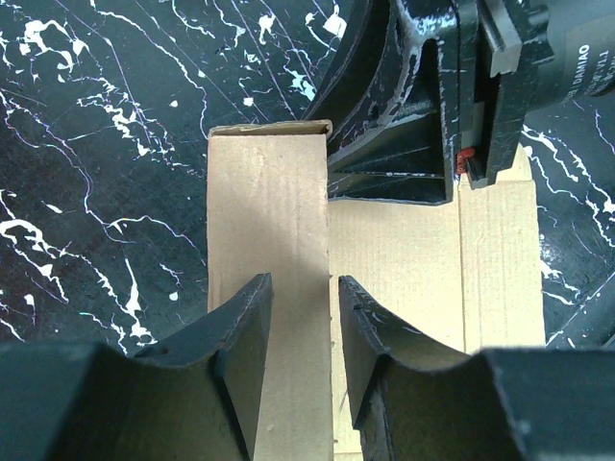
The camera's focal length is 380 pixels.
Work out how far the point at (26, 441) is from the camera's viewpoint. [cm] 2.9 cm
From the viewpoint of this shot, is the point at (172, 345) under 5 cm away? no
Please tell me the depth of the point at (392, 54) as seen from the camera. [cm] 11.6 cm
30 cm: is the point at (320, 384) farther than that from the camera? no
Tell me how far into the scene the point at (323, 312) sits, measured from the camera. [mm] 152 mm
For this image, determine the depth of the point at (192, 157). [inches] 9.6 in
